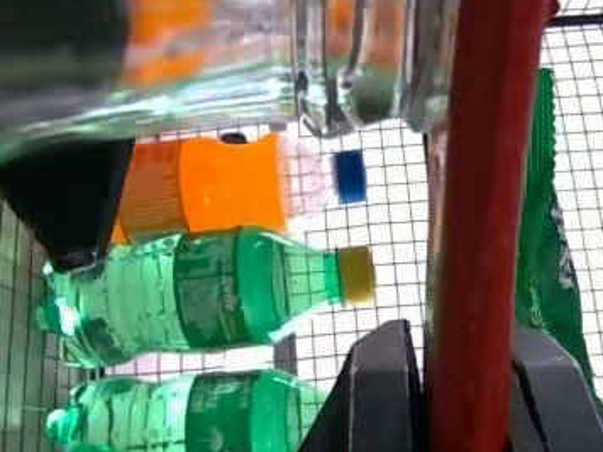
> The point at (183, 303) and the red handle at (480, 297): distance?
It comes to 27.0 centimetres.
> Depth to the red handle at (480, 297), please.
Somewhere near 5.7 centimetres.
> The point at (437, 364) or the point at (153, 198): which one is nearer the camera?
It's the point at (437, 364).
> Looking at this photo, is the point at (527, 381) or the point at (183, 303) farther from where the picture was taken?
The point at (183, 303) is the farther one.
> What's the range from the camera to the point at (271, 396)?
Somewhere near 31.3 centimetres.
